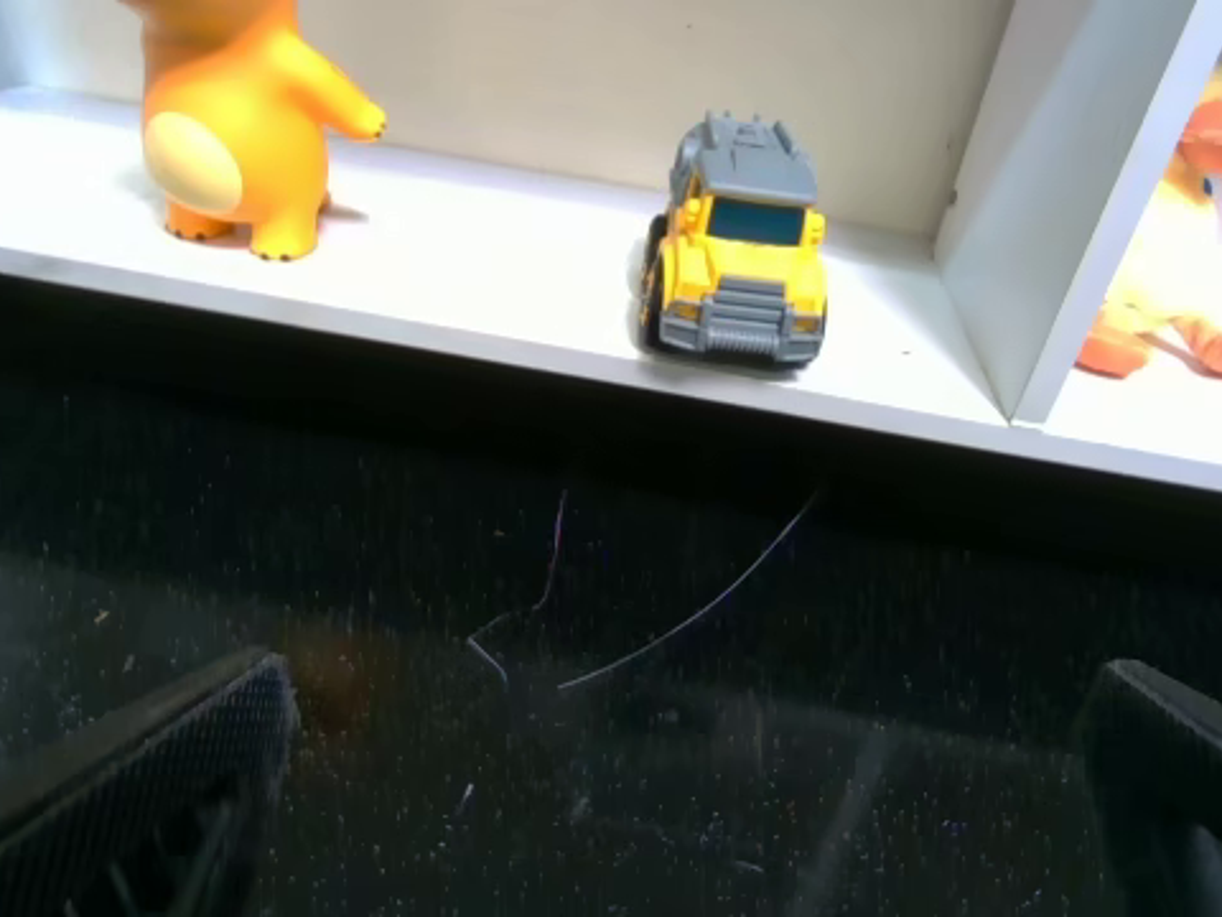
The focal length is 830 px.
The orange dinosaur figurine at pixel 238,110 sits 293 mm from the camera.
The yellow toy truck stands 69 mm high.
